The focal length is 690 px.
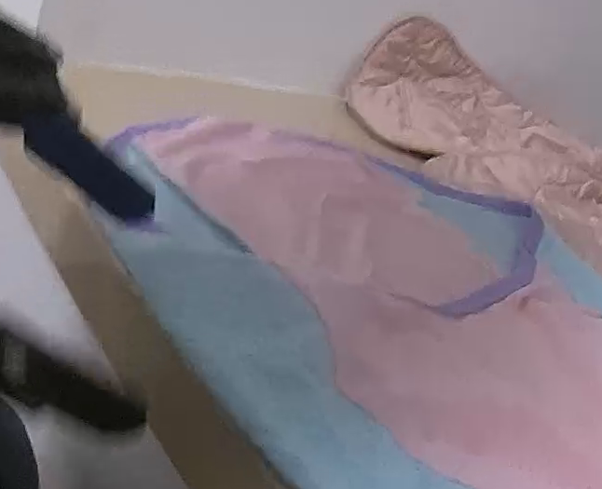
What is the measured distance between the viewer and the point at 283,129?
514 millimetres

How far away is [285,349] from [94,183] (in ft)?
0.281

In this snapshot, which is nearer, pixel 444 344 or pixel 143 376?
pixel 143 376

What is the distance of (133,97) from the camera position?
0.481 m

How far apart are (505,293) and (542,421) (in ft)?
0.359

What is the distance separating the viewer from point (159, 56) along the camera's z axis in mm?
550

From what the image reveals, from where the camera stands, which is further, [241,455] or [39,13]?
[39,13]

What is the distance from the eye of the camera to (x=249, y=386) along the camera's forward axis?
0.691 ft

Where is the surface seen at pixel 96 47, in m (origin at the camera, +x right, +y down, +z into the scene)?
(-0.159, -0.157, 0.514)

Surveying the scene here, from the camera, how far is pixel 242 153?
1.361 ft

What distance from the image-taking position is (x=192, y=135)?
409 mm

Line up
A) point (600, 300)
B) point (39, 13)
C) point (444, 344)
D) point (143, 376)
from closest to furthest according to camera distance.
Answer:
point (143, 376), point (444, 344), point (600, 300), point (39, 13)

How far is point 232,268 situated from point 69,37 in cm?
32.4

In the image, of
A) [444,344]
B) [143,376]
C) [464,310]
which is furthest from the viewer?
[464,310]

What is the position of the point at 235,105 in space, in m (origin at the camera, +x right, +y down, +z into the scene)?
(-0.051, -0.109, 0.533)

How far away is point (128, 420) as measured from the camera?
18.0cm

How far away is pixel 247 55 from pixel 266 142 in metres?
0.179

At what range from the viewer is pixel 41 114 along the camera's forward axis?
8.03 inches

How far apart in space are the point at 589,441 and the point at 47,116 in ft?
0.733

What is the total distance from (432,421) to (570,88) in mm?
769

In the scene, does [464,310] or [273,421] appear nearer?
[273,421]

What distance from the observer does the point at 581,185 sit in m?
0.590

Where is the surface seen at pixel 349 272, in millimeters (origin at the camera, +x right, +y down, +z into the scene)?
(22, 13, 313)
